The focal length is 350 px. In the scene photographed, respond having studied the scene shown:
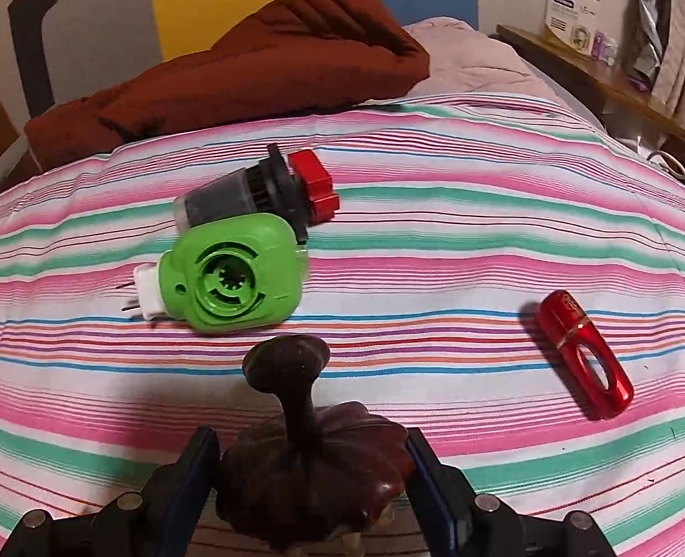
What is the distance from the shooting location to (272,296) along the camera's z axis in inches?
5.70

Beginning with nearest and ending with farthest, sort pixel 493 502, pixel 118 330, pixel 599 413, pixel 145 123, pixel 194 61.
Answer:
pixel 493 502
pixel 599 413
pixel 118 330
pixel 145 123
pixel 194 61

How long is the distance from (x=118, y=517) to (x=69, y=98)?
3.571 feet

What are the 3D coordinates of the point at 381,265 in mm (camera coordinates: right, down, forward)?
(22, -7, 192)

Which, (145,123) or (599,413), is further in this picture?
(145,123)

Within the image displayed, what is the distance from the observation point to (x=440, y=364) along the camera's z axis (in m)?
0.156

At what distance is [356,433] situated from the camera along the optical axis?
0.093 meters

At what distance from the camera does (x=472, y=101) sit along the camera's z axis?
34.4 centimetres

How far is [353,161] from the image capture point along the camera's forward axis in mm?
253

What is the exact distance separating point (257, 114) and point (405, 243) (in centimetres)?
20.1

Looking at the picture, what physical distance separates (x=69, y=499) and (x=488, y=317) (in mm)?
235

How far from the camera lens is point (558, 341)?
0.492ft

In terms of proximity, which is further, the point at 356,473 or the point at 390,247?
the point at 390,247

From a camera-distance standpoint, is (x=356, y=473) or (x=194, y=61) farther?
(x=194, y=61)

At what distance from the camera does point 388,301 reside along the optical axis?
0.178 m

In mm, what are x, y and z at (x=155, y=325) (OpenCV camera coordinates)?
(-100, 22, 165)

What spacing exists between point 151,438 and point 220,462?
0.064m

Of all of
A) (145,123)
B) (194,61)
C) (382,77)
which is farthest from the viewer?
(194,61)

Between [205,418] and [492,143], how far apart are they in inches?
12.22

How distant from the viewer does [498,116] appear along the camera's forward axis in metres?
0.321

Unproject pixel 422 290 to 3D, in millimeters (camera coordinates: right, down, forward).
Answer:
(43, 5, 183)

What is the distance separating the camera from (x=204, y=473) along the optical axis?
84mm

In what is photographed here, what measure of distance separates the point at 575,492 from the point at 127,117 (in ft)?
1.583
